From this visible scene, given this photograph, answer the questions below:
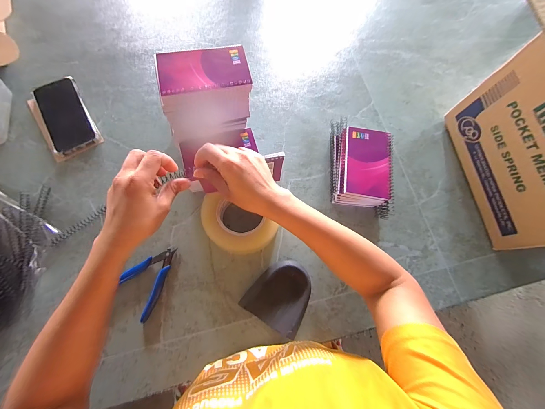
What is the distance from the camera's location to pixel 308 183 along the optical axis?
18.84 inches

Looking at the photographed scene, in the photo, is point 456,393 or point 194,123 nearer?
point 456,393

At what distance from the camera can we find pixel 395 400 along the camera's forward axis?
0.704ft

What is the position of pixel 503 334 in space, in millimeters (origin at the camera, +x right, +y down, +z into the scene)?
(1226, 688, 1276)

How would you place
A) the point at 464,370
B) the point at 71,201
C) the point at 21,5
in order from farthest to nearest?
the point at 21,5 > the point at 71,201 > the point at 464,370

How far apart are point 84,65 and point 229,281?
0.575m

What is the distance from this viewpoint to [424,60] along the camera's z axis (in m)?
0.609

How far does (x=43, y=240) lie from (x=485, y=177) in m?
0.817

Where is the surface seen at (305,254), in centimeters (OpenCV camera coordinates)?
(6.0, 9.1, 43.6)

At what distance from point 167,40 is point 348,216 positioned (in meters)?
0.582

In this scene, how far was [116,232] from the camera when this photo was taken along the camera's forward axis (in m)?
0.264

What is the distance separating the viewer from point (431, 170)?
501 mm

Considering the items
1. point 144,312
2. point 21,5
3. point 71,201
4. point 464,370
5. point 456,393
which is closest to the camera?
point 456,393

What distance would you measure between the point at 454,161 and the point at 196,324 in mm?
603

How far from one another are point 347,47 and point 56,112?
0.661m

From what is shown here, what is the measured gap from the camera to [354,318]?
1.336 ft

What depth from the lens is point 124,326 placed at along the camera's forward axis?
38.9 cm

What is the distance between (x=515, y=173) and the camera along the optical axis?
15.97 inches

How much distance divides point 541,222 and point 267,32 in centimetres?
67.5

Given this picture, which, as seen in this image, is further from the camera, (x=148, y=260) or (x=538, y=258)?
(x=538, y=258)

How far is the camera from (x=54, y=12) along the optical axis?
0.580m

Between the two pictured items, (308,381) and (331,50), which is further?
(331,50)

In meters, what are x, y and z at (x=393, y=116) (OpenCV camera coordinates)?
(0.271, -0.198, 0.540)
